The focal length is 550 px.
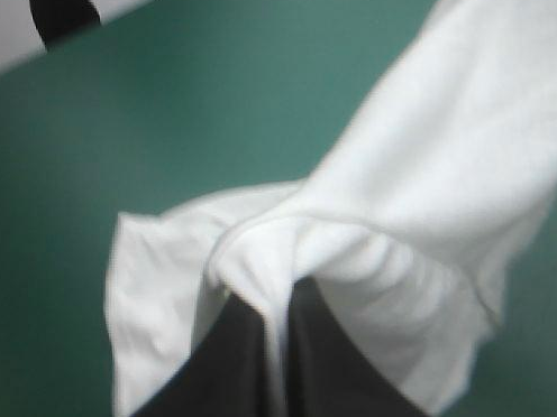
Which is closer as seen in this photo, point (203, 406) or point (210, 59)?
point (203, 406)

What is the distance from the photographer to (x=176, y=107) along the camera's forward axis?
607 mm

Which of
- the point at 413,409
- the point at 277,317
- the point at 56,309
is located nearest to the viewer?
the point at 413,409

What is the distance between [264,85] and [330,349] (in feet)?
1.795

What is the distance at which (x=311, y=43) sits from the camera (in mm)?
631

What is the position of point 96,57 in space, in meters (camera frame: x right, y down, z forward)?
(-0.216, -0.179, 0.647)

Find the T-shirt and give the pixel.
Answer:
(438, 187)

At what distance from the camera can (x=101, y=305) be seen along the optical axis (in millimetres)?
517

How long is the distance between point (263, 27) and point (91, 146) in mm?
242

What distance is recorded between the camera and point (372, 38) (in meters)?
0.628

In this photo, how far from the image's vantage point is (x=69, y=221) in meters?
0.556

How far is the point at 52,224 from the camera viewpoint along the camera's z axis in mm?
556

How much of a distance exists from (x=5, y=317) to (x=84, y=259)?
3.32 inches

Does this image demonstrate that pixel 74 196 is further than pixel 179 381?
Yes

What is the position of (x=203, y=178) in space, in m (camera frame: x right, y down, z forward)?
(-0.076, -0.031, 0.565)

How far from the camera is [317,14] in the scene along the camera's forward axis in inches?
25.59

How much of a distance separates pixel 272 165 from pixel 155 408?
499 mm

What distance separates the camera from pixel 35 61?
65.1 cm
